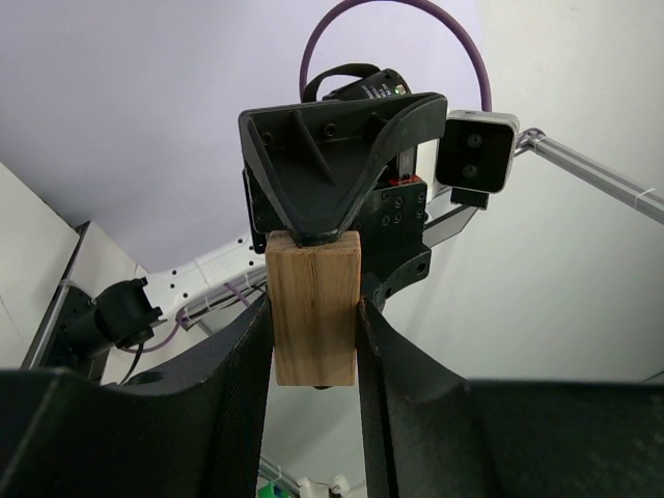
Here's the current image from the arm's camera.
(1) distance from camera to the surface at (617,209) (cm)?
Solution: The camera is 117.0 centimeters from the surface at (617,209).
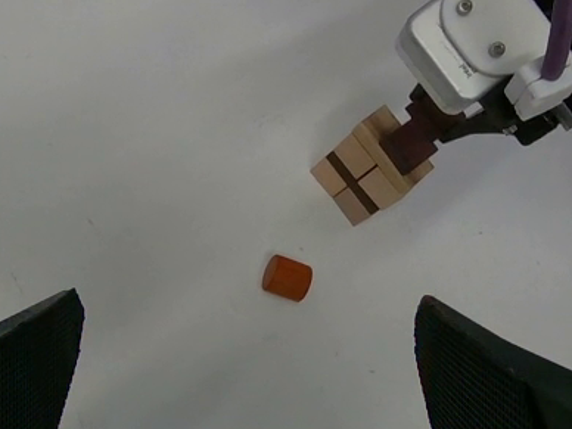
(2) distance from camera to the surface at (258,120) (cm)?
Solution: The camera is 49.2 centimeters from the surface at (258,120).
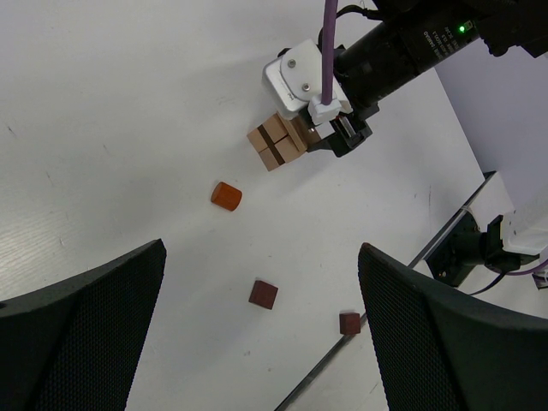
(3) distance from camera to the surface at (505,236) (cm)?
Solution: The camera is 54.2 centimeters from the surface at (505,236).
